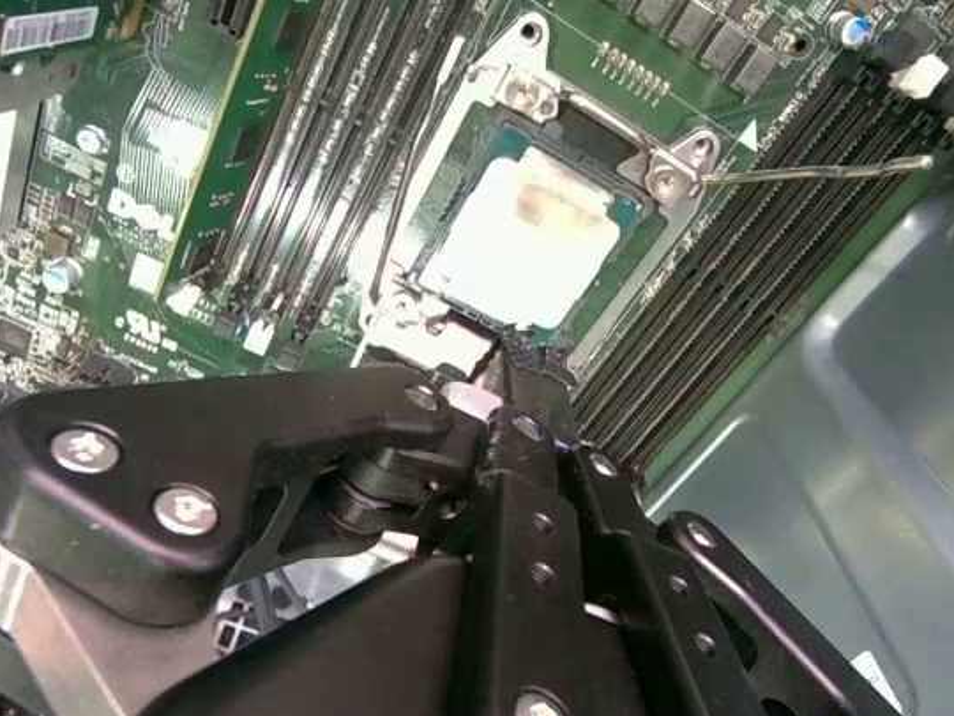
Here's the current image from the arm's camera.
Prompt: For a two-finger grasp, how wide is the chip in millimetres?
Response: 43

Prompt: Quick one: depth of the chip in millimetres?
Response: 200

